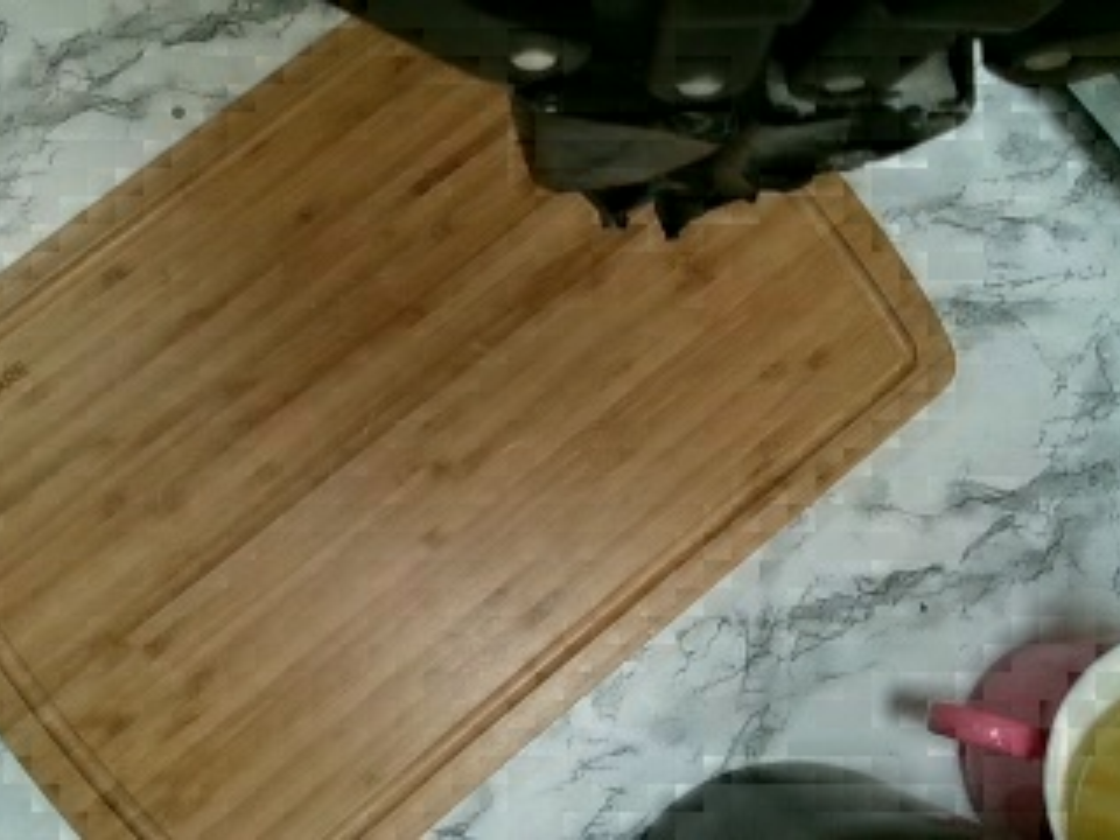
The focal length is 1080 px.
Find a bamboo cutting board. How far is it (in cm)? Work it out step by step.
Position in the image: (397, 456)
Edge pixels: (185, 142), (593, 685)
Size in pixels = √((593 - 185)² + (685 - 142)²) = 679 px
Real size ≈ 29.5 cm
Depth = focal length · real size / size in pixels = 1080 · 29.5 / 679 = 46.9 cm
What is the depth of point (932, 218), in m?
0.493
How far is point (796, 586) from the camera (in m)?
0.465
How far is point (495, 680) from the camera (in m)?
0.444
